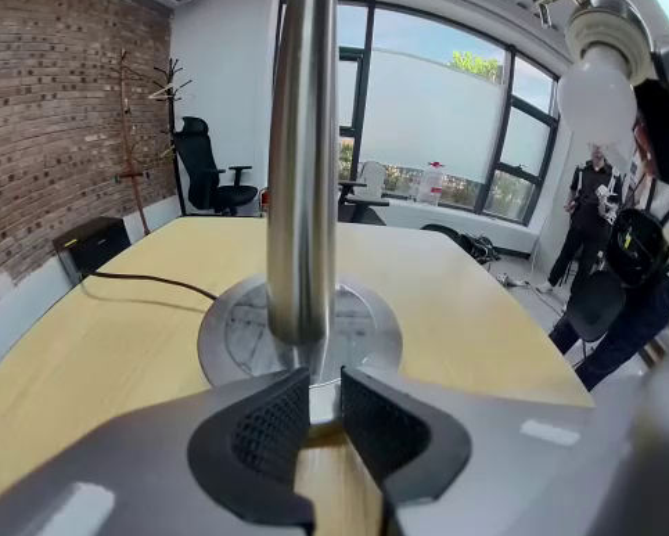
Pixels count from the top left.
Tell me the distance from the camera to pixel x=376, y=107. Report lengths in metres. Just the number.
1.90

Find the distance between pixel x=466, y=140 and the camera. Report lengths in metres. Just the number.
2.01

depth from camera for pixel x=233, y=363
Report lengths in metres. Just the number.
0.12

Now determine: pixel x=250, y=132 or pixel x=195, y=382, which is farther from the camera?
pixel x=250, y=132

Give me the depth of pixel x=503, y=165. Report lengths in metres. Just the number.
2.11

What's the z-distance of pixel x=211, y=211 from the camera? Report lengths in metres. Just the number.
2.09

Pixel x=250, y=132 is how far from pixel x=233, y=363? Report lengths in metres. Just the number.
2.33

For the log: distance between pixel x=195, y=382 and pixel x=503, y=165? Report lengths in metres. Just the number.
3.32

